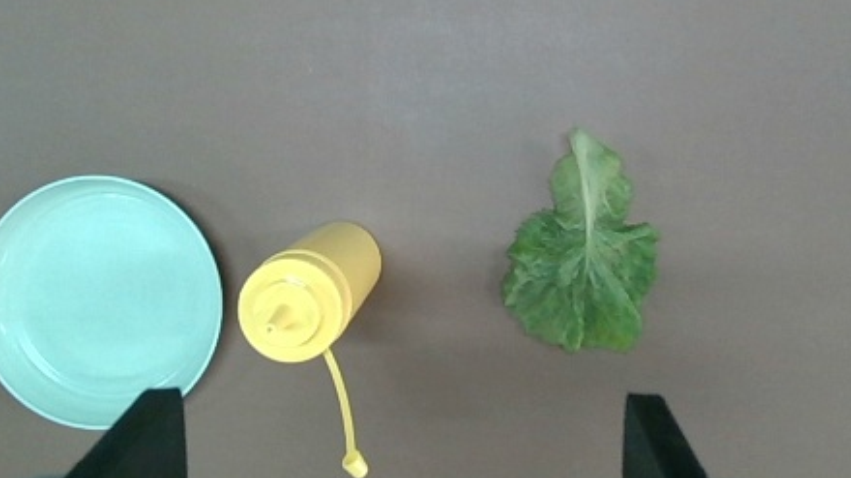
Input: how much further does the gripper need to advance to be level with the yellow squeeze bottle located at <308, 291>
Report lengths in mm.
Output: 257 mm
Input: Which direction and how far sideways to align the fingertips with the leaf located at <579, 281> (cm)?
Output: 10.5 cm to the right
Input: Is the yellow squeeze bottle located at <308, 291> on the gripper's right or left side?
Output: left
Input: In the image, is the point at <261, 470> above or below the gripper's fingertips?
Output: below
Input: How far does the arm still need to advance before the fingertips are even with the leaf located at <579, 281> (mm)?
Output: 403 mm
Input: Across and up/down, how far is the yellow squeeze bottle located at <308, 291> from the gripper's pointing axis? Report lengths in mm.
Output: 74 mm to the left; 56 mm down
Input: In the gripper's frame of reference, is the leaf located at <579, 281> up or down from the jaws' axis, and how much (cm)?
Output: 9.6 cm down
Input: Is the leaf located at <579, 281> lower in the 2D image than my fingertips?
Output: no
